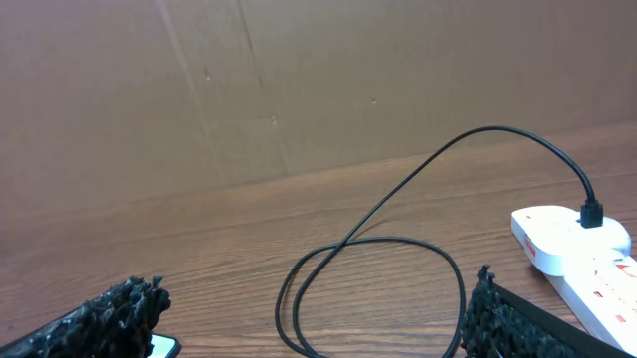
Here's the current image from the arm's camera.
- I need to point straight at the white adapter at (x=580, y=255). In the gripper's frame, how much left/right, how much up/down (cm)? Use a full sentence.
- To center the white adapter at (x=580, y=255) on the tool axis, the gripper moves 21.0 centimetres right and 9.1 centimetres down.
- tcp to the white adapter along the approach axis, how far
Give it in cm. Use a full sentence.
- The remaining forward travel before the fingers are even with the white adapter is 13.6 centimetres.
